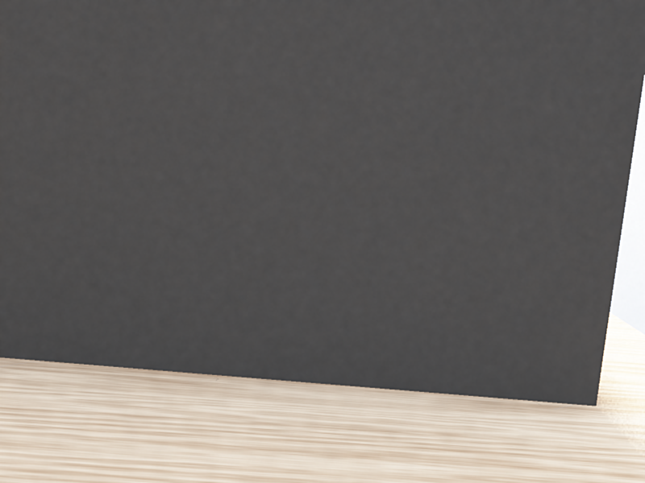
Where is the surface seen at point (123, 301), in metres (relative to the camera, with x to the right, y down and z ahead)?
(-0.071, 0.021, 0.284)

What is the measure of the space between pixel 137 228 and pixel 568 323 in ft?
0.514

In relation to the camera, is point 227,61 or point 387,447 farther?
point 227,61

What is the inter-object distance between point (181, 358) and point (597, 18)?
187 mm

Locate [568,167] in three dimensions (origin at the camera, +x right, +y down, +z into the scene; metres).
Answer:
(0.086, -0.026, 0.276)

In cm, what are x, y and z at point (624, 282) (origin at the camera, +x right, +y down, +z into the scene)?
(98.3, 13.3, 259.0)

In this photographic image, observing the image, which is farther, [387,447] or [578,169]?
[578,169]

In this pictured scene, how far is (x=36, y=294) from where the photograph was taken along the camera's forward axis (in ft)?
0.929

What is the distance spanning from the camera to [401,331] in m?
0.286

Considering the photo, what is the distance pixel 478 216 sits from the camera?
0.916ft

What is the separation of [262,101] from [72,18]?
0.070m

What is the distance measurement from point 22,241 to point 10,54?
0.064m

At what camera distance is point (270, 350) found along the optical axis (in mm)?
287

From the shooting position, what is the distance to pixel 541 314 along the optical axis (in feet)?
0.934

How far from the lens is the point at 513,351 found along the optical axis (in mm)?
287

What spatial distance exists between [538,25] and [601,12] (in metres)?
0.021

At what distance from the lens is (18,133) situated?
10.80 inches

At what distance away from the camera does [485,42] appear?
0.270m

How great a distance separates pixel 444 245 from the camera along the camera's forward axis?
281 millimetres

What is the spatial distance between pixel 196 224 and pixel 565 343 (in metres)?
0.139
